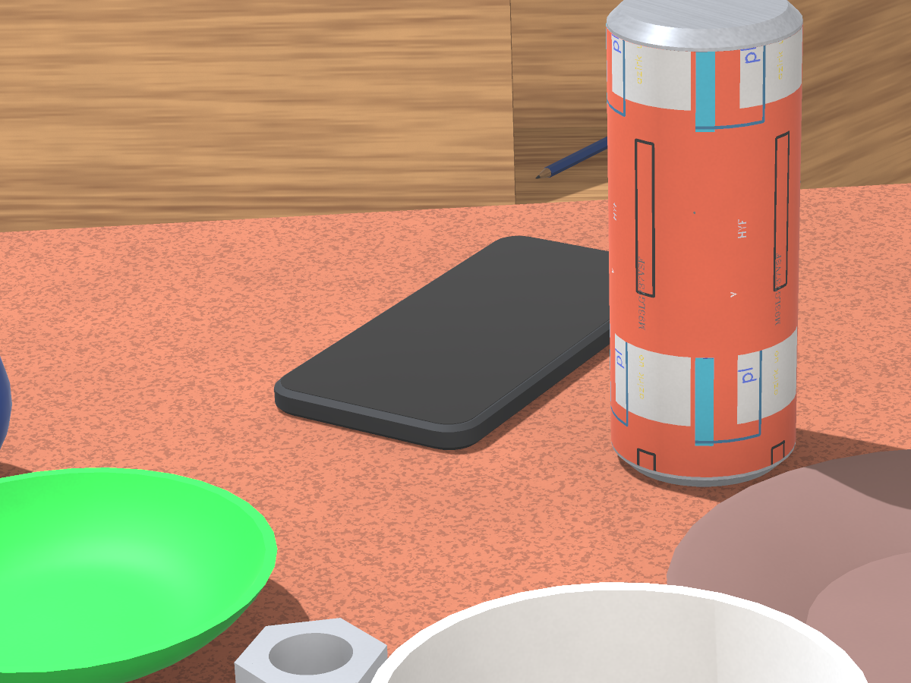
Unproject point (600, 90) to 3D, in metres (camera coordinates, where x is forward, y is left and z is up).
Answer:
(2.249, -0.119, 0.206)

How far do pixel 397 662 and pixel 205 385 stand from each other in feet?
1.15

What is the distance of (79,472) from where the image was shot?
0.74 metres

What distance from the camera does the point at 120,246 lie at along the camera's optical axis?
0.96 m

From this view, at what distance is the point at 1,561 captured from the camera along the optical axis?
730 millimetres

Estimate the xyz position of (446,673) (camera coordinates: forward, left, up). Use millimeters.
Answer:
(520, 2, -63)

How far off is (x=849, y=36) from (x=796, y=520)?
1.08m

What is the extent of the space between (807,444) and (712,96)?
124 mm

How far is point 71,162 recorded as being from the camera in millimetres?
2086

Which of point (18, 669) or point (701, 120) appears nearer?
point (18, 669)

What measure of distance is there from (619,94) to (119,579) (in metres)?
0.19

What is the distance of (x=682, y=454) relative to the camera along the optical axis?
0.77 m

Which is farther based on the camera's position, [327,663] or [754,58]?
[754,58]

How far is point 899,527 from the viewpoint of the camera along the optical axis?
2.390 ft

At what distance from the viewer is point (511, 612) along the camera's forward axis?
52.7 cm

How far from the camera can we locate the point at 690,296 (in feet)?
2.44

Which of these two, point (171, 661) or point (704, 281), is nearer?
point (171, 661)

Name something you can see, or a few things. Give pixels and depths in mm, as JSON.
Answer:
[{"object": "can", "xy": [704, 235], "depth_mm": 738}]
